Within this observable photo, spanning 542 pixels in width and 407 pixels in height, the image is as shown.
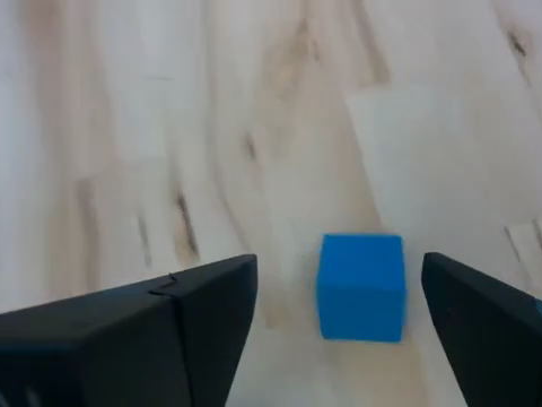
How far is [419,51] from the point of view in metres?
0.15

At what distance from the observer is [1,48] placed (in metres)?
0.21

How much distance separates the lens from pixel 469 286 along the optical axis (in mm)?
76

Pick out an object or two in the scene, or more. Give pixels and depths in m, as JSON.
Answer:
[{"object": "small dark blue cube", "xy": [360, 286], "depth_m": 0.118}]

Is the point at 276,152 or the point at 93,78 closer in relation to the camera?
the point at 276,152

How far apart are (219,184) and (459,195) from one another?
0.10 metres

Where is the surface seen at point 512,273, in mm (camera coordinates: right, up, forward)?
(88, -25, 125)

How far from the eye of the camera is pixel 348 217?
14.5 centimetres

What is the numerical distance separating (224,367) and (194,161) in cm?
10.6

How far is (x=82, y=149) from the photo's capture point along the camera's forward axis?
18.5 centimetres

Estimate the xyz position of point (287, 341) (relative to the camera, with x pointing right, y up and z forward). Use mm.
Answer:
(7, -54, 142)

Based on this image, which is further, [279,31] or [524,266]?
[279,31]

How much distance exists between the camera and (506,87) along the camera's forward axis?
138mm

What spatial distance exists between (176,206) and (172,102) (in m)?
0.05

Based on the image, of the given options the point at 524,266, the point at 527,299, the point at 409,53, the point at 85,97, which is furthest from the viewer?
the point at 85,97

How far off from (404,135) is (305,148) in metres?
0.04

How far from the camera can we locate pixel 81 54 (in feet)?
0.64

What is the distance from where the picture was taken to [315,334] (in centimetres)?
13.9
